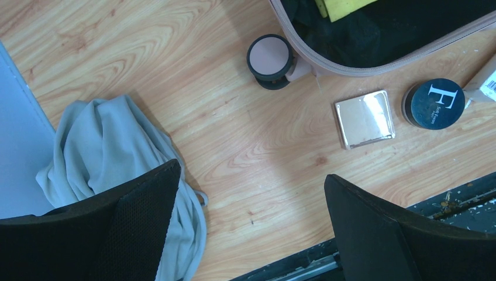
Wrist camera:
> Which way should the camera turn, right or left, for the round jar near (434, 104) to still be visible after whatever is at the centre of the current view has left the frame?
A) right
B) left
A) right
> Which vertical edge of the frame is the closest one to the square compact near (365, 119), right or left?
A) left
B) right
B) right
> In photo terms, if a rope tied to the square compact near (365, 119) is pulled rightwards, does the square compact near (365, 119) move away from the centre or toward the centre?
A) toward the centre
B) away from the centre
B) away from the centre
